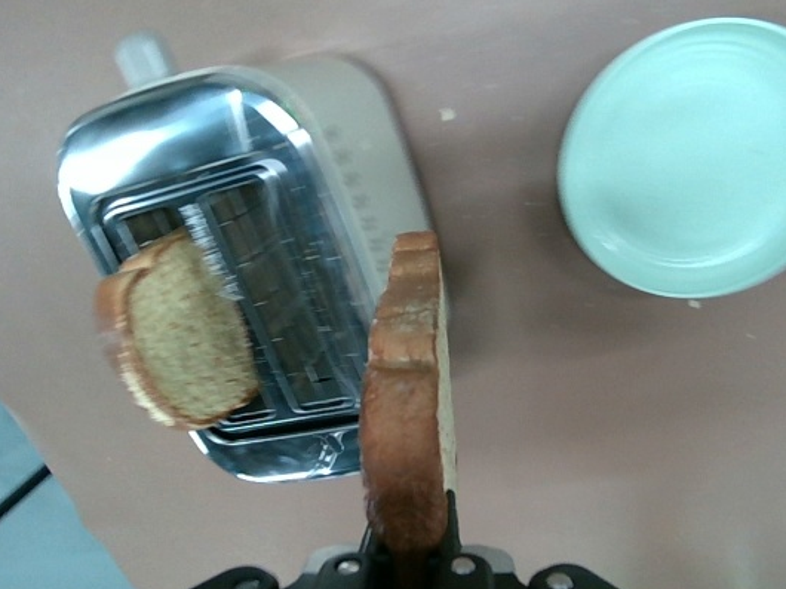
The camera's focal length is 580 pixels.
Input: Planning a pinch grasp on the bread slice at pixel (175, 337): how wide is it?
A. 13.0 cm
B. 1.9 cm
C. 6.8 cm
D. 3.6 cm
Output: C
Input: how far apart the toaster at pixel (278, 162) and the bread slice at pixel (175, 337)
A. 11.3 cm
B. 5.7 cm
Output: A
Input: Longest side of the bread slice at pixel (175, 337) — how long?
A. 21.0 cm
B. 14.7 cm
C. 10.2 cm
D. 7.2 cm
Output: C
